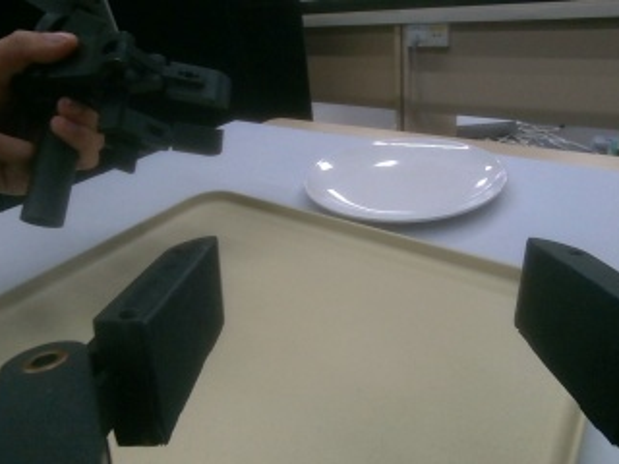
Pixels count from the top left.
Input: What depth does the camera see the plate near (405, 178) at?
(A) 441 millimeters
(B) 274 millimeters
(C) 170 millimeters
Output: (A) 441 millimeters
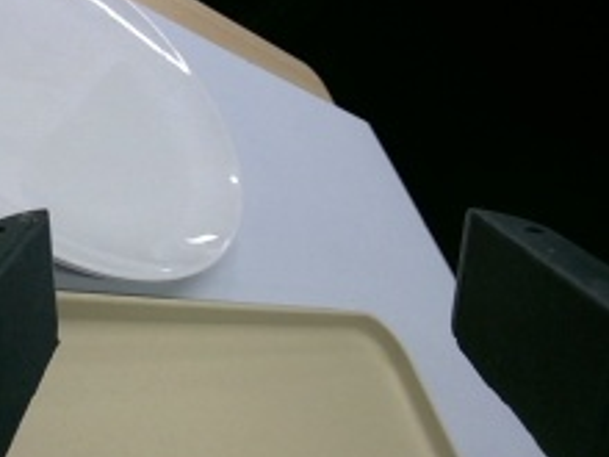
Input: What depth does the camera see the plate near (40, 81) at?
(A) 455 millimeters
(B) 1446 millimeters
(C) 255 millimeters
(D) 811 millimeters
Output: (C) 255 millimeters
